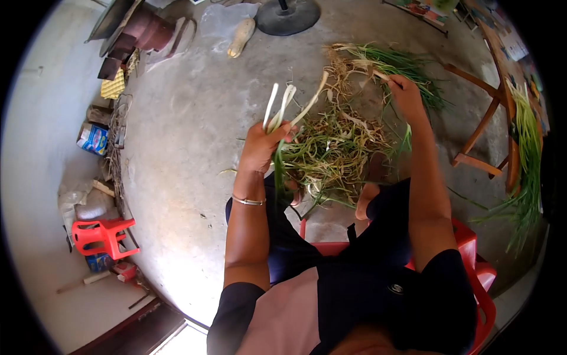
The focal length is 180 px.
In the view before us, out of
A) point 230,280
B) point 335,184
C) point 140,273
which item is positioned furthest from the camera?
point 140,273

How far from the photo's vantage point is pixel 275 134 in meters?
0.307

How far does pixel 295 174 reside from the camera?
30.92 inches

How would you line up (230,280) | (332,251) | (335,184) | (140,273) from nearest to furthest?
(230,280)
(332,251)
(335,184)
(140,273)

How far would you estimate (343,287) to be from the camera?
1.355ft

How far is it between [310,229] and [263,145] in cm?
62.9

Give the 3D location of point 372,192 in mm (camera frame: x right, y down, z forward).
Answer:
(391, 67, 684)

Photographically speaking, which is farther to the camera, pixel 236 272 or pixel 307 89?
pixel 307 89

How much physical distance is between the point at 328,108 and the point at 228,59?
660 millimetres

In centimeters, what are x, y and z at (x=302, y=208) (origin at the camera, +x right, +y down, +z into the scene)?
(11.6, 15.1, 84.5)

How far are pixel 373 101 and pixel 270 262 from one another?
0.793m

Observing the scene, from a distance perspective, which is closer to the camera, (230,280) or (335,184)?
(230,280)

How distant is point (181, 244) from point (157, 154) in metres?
0.654

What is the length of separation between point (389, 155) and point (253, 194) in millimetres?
629

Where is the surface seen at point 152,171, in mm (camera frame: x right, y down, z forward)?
(-896, -36, 1072)

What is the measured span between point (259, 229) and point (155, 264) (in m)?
1.541

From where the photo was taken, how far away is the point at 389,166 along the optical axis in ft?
2.171

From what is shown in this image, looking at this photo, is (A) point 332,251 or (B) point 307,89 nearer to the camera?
(A) point 332,251

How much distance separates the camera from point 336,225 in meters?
0.823

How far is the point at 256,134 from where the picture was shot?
0.305m

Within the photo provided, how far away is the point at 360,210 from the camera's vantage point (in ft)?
2.236

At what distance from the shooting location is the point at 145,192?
1.128 m

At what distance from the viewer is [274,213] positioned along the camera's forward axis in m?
0.403
